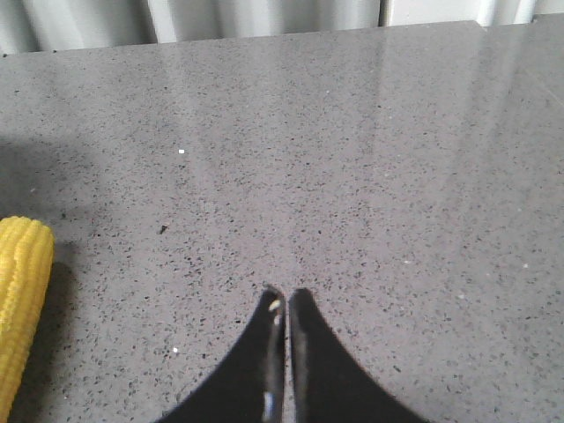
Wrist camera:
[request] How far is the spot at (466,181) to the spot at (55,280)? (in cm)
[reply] 29.5 cm
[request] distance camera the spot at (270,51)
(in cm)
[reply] 52.6 cm
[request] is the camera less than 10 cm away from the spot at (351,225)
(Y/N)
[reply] N
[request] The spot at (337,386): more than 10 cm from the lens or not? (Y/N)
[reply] N
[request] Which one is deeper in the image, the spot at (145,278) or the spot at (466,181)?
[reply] the spot at (466,181)
